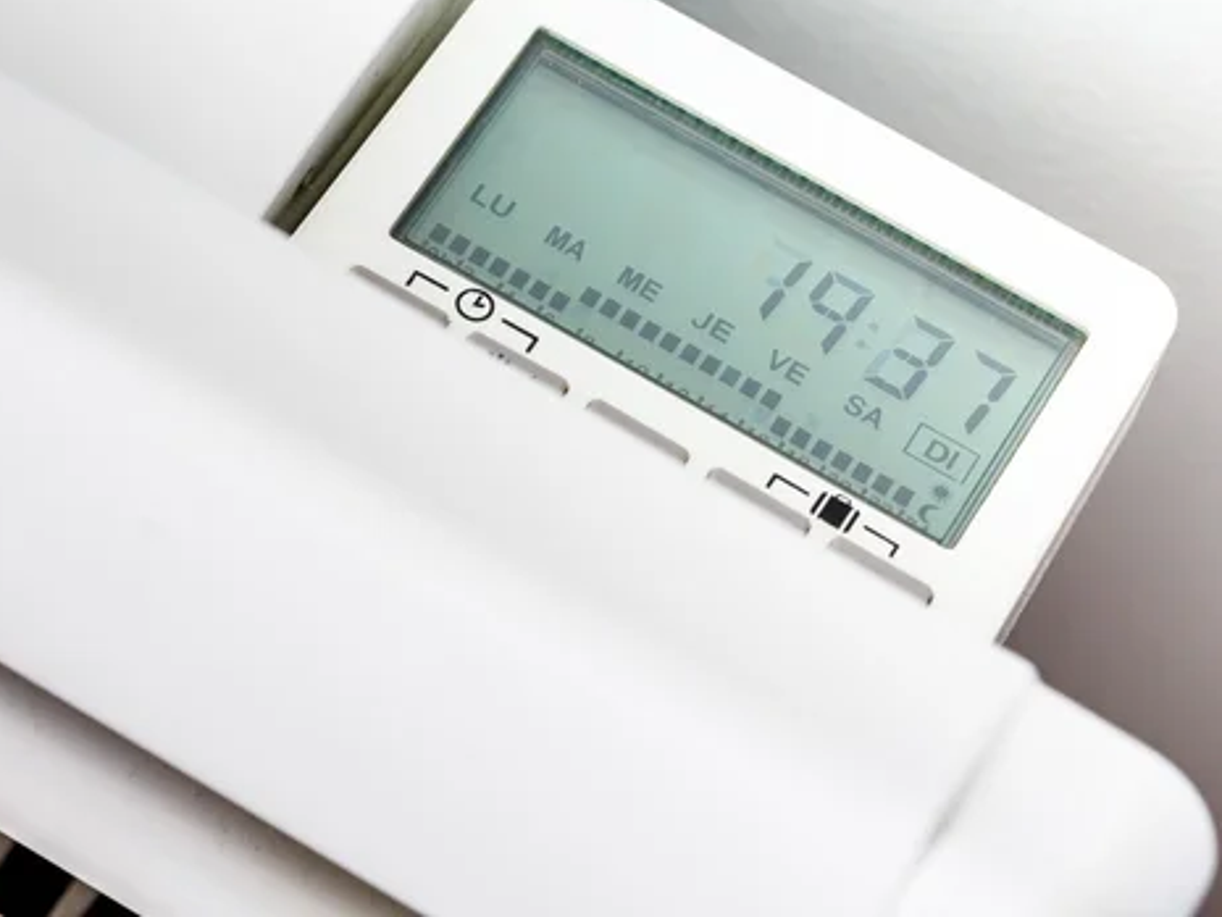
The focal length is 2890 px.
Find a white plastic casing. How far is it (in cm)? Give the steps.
Position in the image: (834, 164)
Edges: (424, 69), (1110, 447)
Size in pixels = √((1110 − 424)² + (447 − 69)²) = 783 px
Physical size ≈ 7.4 cm
Depth = focal length × physical size ÷ size in pixels = 2890 × 7.4 ÷ 783 = 27.3 cm
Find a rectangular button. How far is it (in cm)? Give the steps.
Position in the image: (881, 568)
Edges: (831, 542), (931, 597)
Size in pixels = √((931 − 831)² + (597 − 542)²) = 114 px
Physical size ≈ 1.0 cm
Depth = focal length × physical size ÷ size in pixels = 2890 × 1.0 ÷ 114 = 25.4 cm
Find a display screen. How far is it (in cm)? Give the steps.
Position in the image: (742, 287)
Edges: (463, 135), (1020, 434)
Size in pixels = √((1020 − 463)² + (434 − 135)²) = 632 px
Physical size ≈ 6.0 cm
Depth = focal length × physical size ÷ size in pixels = 2890 × 6.0 ÷ 632 = 27.4 cm
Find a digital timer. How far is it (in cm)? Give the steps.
Position in the image: (755, 282)
Edges: (408, 93), (1102, 463)
Size in pixels = √((1102 − 408)² + (463 − 93)²) = 786 px
Physical size ≈ 7.4 cm
Depth = focal length × physical size ÷ size in pixels = 2890 × 7.4 ÷ 786 = 27.2 cm
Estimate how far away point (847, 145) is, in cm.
27.6
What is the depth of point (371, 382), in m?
0.215
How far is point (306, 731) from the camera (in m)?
0.214
